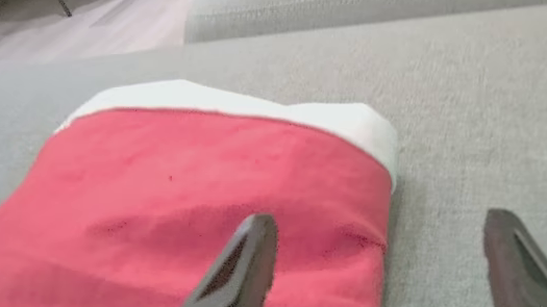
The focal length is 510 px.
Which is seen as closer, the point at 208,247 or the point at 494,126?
the point at 208,247

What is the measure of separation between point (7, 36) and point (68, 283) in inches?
88.58

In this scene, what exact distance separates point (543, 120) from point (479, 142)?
0.029 metres

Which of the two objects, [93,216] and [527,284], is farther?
[93,216]

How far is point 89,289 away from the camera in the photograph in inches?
6.01

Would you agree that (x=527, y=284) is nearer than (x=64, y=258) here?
Yes

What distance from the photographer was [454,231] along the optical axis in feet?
0.565

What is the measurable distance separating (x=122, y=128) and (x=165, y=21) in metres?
1.624

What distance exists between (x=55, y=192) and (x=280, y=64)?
0.608 ft

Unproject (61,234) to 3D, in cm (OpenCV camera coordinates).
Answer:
(-6.2, 2.5, 16.7)

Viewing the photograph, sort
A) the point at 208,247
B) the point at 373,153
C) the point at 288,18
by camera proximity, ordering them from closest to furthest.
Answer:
the point at 208,247 → the point at 373,153 → the point at 288,18

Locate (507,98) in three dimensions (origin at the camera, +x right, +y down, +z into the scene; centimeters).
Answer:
(10.7, -2.6, 22.4)

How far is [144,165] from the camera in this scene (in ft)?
0.602

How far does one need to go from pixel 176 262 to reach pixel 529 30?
24.0 cm

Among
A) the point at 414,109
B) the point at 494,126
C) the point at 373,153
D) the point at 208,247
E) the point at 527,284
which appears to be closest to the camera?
the point at 527,284

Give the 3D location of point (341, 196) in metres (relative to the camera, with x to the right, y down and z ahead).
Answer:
(0.022, 0.014, 0.164)

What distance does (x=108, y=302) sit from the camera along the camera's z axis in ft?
0.492

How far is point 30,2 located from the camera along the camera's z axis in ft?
8.241

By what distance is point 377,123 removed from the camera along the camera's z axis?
188 mm

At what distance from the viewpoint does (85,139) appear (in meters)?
0.205

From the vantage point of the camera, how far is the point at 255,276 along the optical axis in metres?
0.094

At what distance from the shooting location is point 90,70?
456 millimetres
